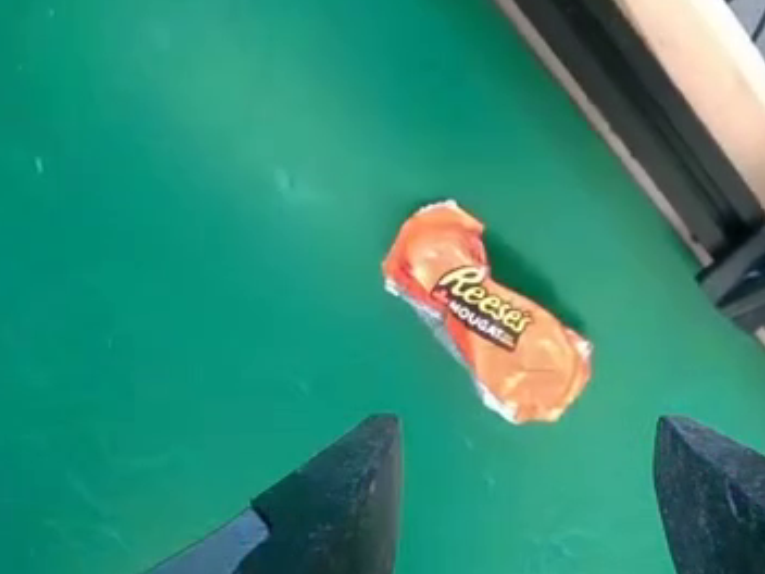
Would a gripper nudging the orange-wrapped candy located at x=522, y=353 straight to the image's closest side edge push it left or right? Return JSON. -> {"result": "right"}
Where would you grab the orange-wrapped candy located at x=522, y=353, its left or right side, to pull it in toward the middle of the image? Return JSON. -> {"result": "left"}
